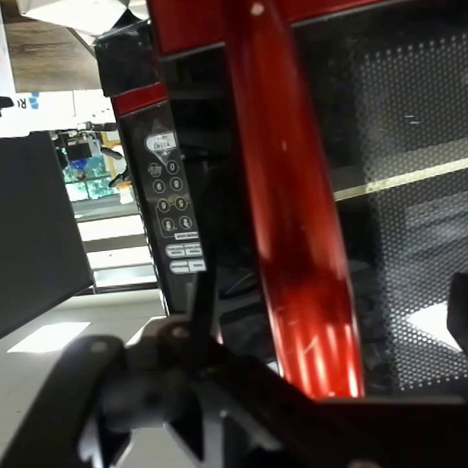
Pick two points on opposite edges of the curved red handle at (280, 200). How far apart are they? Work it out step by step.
Physical size ~ 2.6 cm
Endpoints: (249, 205), (332, 192)
Size in pixels = sqrt((332 - 249)**2 + (205 - 192)**2) = 84 px
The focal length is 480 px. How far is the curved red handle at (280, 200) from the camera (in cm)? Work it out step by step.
Distance = focal length * physical size / size in pixels = 480 * 2.6 / 84 = 14.9 cm
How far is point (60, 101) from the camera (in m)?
1.26
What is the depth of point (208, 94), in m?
0.16
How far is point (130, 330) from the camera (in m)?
3.45
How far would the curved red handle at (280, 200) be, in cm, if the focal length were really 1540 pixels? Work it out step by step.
Distance = focal length * physical size / size in pixels = 1540 * 2.6 / 84 = 47.7 cm
